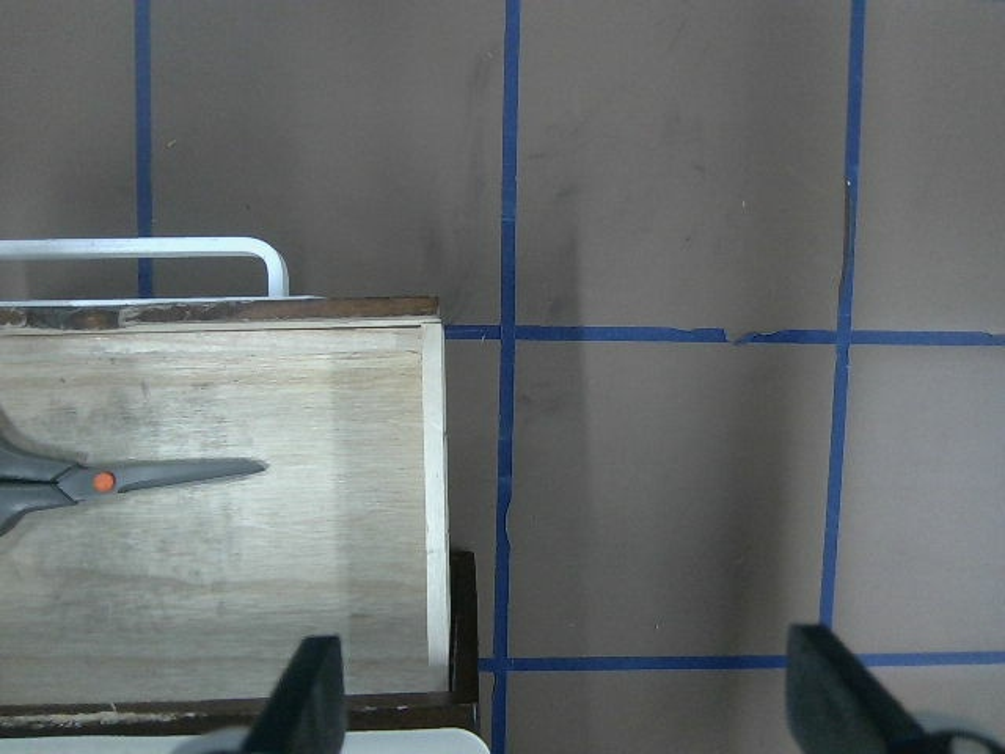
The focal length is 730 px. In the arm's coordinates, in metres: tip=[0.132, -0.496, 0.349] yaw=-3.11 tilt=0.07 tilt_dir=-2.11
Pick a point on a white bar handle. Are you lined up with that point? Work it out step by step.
White bar handle: at (57, 250)
Going straight down, the gripper lands at: (505, 443)
Gap right in the picture ≈ -0.221 m
Gap up in the picture ≈ 0.117 m
Picture right, in the arm's axes = (cos(yaw), sin(yaw)) = (cos(-3.11), sin(-3.11)) = (-1.000, -0.032)
Picture up, in the arm's axes = (-sin(yaw), cos(yaw)) = (0.032, -1.000)
Move = gap right · picture right + gap up · picture up = -0.221 · (-1.000, -0.032) + 0.117 · (0.032, -1.000) = (0.225, -0.110) m
Target = tip + move = (0.132, -0.496) + (0.225, -0.110) = (0.357, -0.606) m
Length of the move = √(0.225² + (-0.110)²) = 0.250 m
Lined up (within 0.02 m)? 0.250 ≥ 0.02, so no
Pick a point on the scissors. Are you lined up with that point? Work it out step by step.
Scissors: at (36, 483)
Going straight down, the gripper lands at: (505, 443)
Gap right in the picture ≈ -0.251 m
Gap up in the picture ≈ -0.001 m
Picture right, in the arm's axes = (cos(yaw), sin(yaw)) = (cos(-3.11), sin(-3.11)) = (-1.000, -0.032)
Picture up, in the arm's axes = (-sin(yaw), cos(yaw)) = (0.032, -1.000)
Move = gap right · picture right + gap up · picture up = -0.251 · (-1.000, -0.032) + (-0.001) · (0.032, -1.000) = (0.251, 0.009) m
Target = tip + move = (0.132, -0.496) + (0.251, 0.009) = (0.383, -0.487) m
Length of the move = √(0.251² + 0.009²) = 0.251 m
Lined up (within 0.02 m)? 0.251 ≥ 0.02, so no
